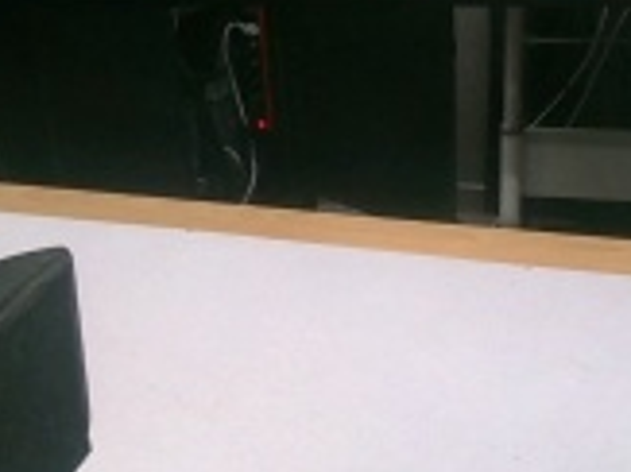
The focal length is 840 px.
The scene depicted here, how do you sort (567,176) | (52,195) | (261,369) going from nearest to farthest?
(261,369), (52,195), (567,176)

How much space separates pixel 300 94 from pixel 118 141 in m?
0.657

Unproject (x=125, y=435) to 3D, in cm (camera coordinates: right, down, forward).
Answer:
(-6.9, 7.3, 31.2)

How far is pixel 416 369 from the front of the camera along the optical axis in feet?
1.123

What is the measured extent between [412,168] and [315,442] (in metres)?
1.987

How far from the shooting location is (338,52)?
2222 mm

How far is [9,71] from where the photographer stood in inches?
66.25

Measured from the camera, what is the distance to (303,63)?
226.8 cm

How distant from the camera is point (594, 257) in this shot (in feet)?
1.551

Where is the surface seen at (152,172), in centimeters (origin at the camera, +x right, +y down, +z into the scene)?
(-34.5, -13.7, 182.8)

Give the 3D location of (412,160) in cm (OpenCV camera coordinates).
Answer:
(26.1, -20.2, 224.3)

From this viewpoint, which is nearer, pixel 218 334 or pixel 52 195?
pixel 218 334

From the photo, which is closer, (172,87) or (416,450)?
(416,450)

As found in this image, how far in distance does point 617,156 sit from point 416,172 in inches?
23.19

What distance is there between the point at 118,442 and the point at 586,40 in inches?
79.36

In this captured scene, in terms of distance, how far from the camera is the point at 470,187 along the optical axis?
216.4 centimetres

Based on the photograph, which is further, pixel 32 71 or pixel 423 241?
pixel 32 71

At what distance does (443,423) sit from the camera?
0.305 metres

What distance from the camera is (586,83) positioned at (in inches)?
84.64

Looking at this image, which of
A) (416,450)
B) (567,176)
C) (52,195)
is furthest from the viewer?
(567,176)

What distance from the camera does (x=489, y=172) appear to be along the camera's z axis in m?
2.147

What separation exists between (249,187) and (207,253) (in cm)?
189.3

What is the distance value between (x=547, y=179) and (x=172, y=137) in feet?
2.755
